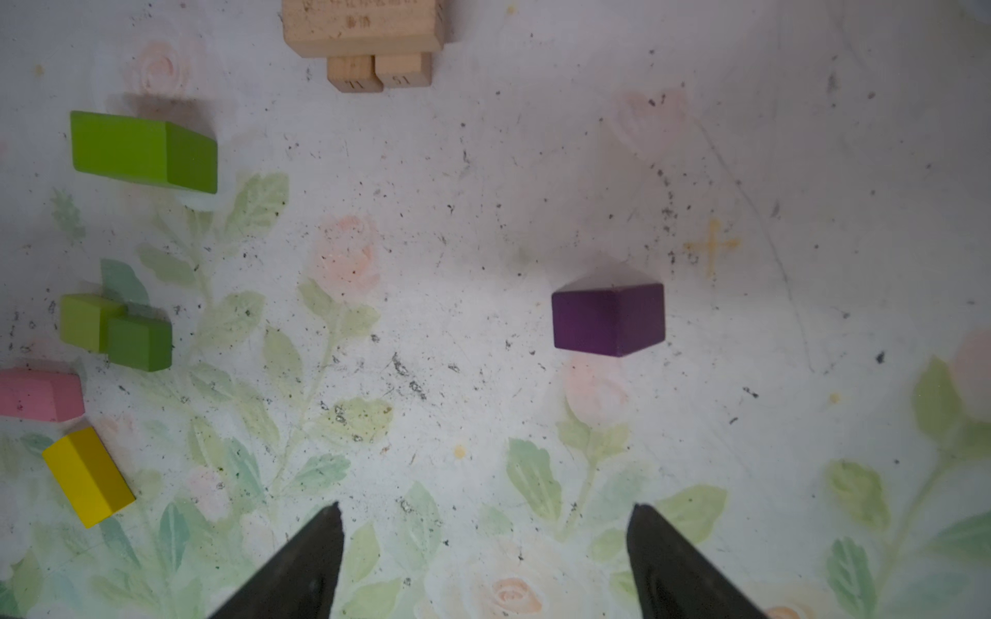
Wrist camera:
What's the lateral misalignment of the tan block at (328, 29) relative to the jaws? No need to be exact. Reply in plain English.
=> Something like 7 cm to the left.
Measure the sideways offset of the lime brick at (129, 149) from the jaws. No need to be exact. Reply in plain English.
=> Approximately 19 cm to the left.
teleop check: sideways distance from claw to the darker green cube at (139, 338)? No need to be exact. Reply in plain English.
=> 21 cm to the left or so.
How much do I need to move up or down, in my own frame, to center the gripper on the lime brick at (129, 149)? No need to be exact. Reply in plain English.
=> Jog 8 cm up.
